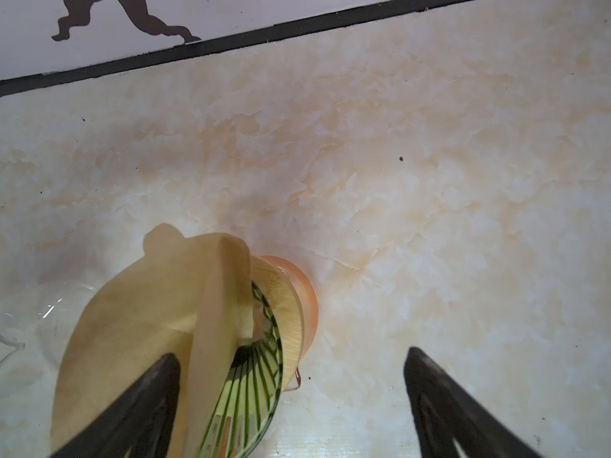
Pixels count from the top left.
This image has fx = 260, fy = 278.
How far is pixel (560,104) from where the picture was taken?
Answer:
approx. 271 millimeters
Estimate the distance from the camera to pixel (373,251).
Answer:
approx. 270 millimeters
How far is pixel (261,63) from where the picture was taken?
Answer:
approx. 311 millimeters
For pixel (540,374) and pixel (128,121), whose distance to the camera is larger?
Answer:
pixel (128,121)
